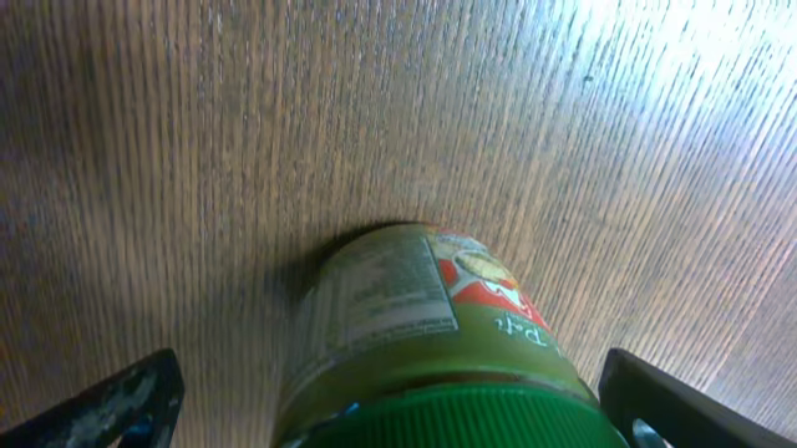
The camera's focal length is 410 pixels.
Q1. Compute the up-down displacement of the green-lidded jar @ (424, 349) from the gripper's pointing axis in the tool frame.
A1. Up 0.026 m

Q2. My fingers vs the green-lidded jar @ (424, 349): how far apart, left to right?
A2. Right 0.005 m

Q3. Depth reading at the green-lidded jar @ (424, 349)?
A3. 0.065 m

